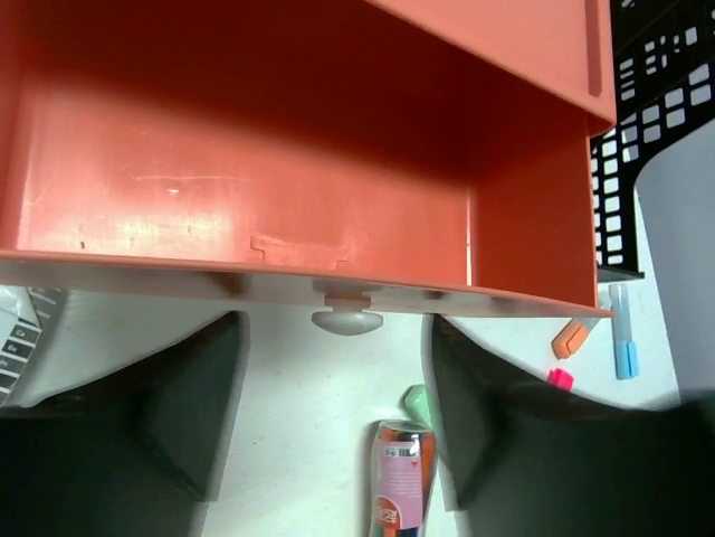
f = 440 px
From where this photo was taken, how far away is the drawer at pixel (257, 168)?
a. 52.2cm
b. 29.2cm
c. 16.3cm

c.

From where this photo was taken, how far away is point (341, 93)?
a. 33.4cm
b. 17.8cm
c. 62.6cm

b.

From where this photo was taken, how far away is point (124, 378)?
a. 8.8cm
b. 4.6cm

a.

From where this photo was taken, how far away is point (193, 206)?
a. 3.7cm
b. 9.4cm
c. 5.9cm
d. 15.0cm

d.

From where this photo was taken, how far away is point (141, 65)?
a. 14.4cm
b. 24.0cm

a.

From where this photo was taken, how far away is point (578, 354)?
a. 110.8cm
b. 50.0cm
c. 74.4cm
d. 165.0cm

b.

